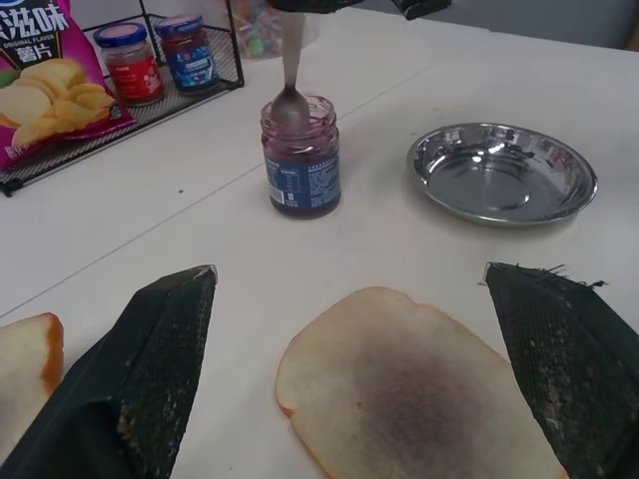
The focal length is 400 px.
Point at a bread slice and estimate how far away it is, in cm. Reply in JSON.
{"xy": [389, 391], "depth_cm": 19.2}
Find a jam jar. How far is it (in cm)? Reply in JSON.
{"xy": [301, 157], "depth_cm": 27.3}
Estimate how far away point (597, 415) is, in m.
0.06
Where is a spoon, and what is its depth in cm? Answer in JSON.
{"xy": [290, 107], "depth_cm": 27.2}
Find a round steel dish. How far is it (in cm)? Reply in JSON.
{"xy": [497, 175], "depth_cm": 33.2}
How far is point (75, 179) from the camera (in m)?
0.38
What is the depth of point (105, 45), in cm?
44.1
